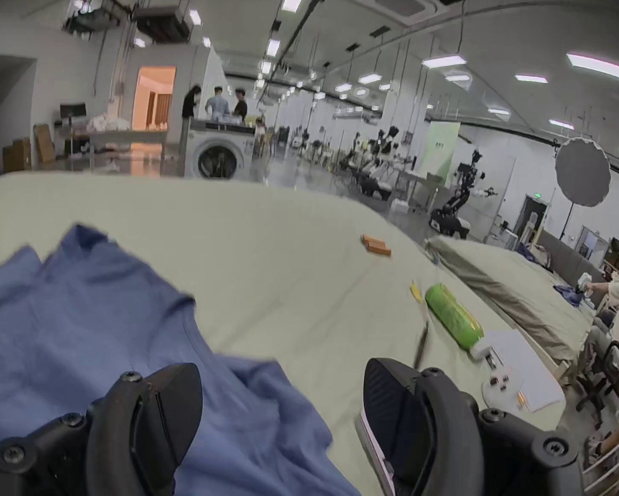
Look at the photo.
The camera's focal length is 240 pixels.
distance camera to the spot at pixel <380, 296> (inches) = 18.0
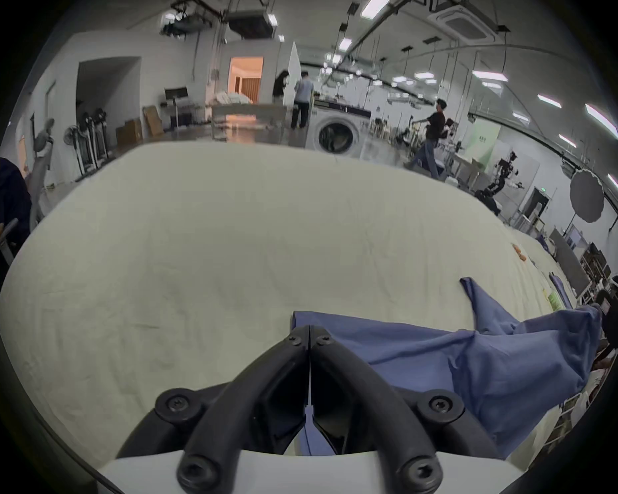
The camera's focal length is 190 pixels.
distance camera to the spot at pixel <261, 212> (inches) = 12.5
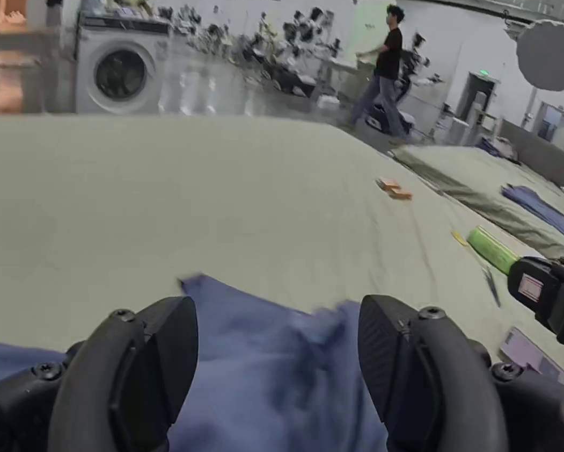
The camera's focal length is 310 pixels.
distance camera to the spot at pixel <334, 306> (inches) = 16.3
